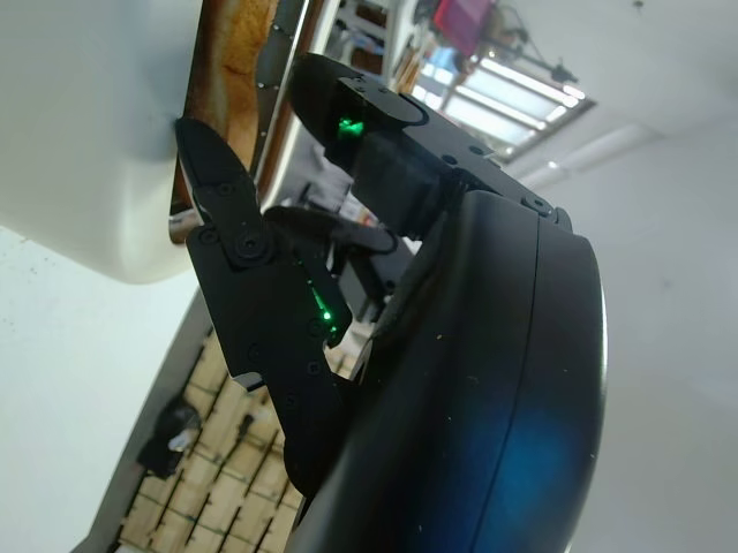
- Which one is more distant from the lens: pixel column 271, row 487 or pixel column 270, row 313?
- Pixel column 271, row 487, by depth.
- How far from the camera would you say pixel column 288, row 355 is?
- 0.2 feet, roughly.
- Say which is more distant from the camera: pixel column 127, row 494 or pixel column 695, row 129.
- Farther: pixel column 695, row 129
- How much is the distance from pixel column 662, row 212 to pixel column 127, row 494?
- Around 14.3 feet, point to point.
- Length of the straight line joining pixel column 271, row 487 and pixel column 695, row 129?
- Roughly 14.0 feet.
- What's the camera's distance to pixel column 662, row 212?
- I'd estimate 8.7 feet.
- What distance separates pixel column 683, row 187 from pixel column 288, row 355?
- Somewhere around 11.9 feet.
